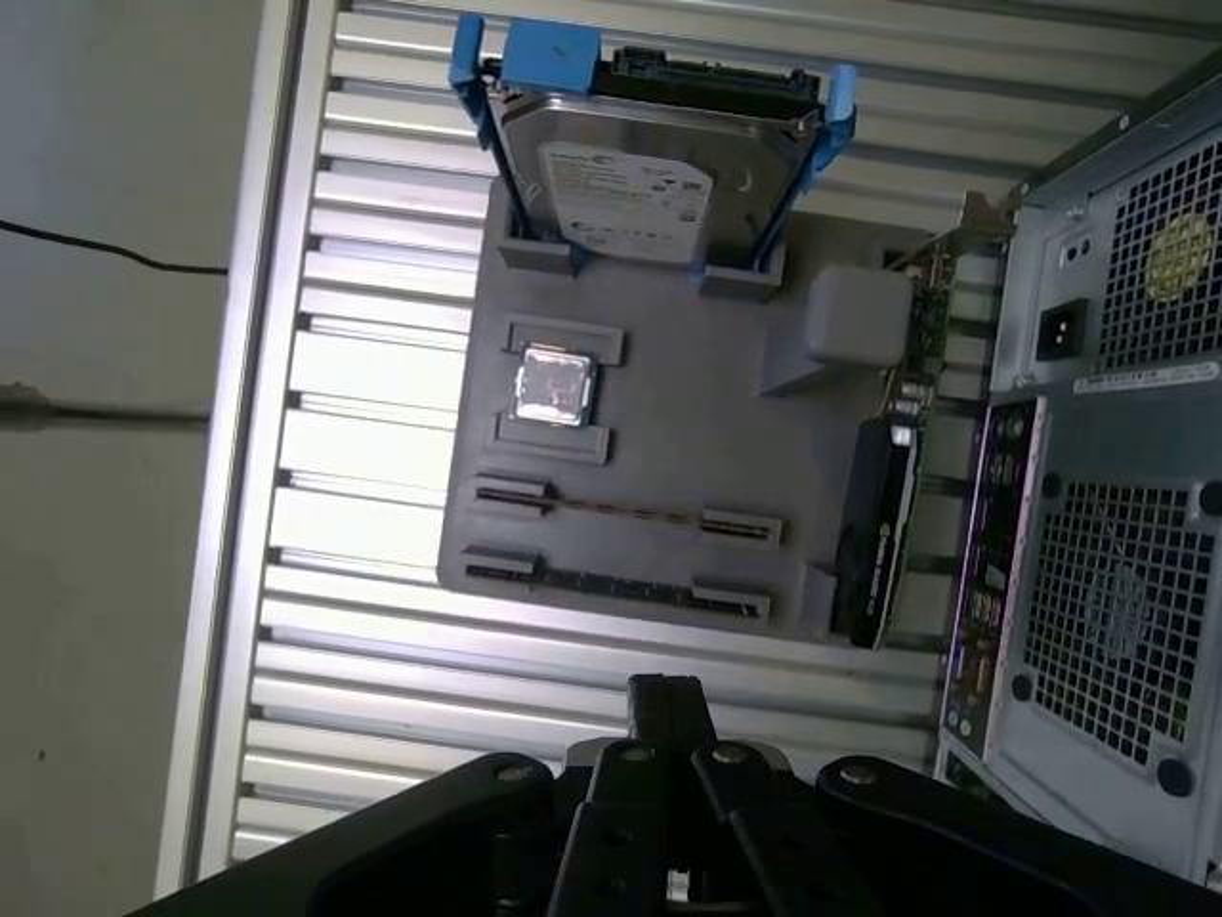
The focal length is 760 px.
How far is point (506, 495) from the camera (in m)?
0.35
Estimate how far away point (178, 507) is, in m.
1.16
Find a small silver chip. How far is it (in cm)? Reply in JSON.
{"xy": [554, 390], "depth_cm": 35.3}
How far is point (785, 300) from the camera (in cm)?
36.3
